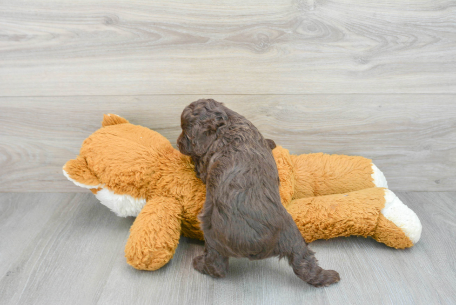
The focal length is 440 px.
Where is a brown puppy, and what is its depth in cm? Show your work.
Pixel: (241, 194)
Edges: (195, 102), (314, 285)
Span in the image = √((314 - 195)² + (285 - 102)²) = 218 px
Actual span ≈ 31.4 cm
Depth = focal length · actual span / span in the image = 440 · 31.4 / 218 = 63.4 cm
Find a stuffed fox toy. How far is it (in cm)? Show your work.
Pixel: (180, 195)
Edges: (66, 176), (418, 218)
Span in the image = √((418 - 66)² + (218 - 176)²) = 354 px
Actual span ≈ 58.9 cm
Depth = focal length · actual span / span in the image = 440 · 58.9 / 354 = 73.2 cm
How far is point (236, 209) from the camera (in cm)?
60.4
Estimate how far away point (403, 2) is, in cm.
77.6
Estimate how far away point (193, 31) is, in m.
0.786
